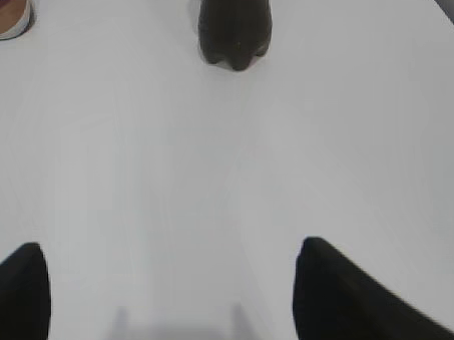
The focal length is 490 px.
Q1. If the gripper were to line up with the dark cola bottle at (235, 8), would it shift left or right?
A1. right

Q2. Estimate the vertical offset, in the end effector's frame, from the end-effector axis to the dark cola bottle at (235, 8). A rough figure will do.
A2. 4 centimeters up

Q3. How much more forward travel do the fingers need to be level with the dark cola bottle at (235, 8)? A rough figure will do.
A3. 23 centimeters

